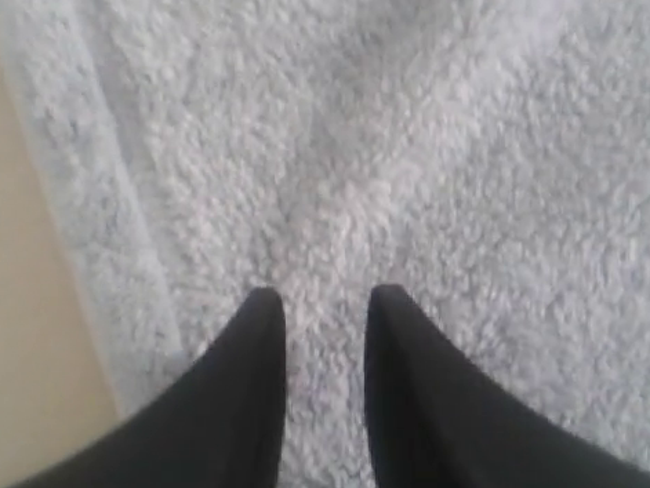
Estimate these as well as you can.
<question>Is the point at (x=146, y=105) nearer to the camera than the point at (x=239, y=366), or the other way round?</question>
<answer>point at (x=239, y=366)</answer>
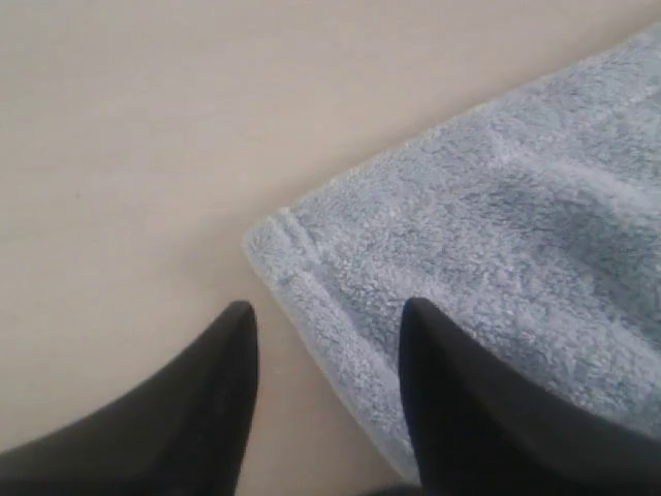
<question>Is the point at (x=491, y=51) nearer to the camera than the point at (x=433, y=422), or the other way round?</question>
<answer>point at (x=433, y=422)</answer>
